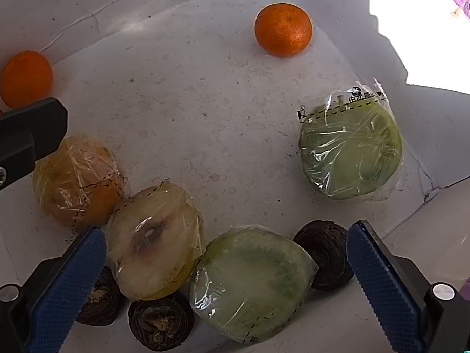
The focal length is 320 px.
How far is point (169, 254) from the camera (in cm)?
14.8
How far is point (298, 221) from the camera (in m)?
0.19
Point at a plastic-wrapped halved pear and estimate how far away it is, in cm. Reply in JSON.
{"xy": [155, 231], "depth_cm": 15.3}
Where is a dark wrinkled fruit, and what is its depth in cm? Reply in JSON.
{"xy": [321, 237], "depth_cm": 15.9}
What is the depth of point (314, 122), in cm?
17.9
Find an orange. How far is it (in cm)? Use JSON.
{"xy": [281, 25], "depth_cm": 20.8}
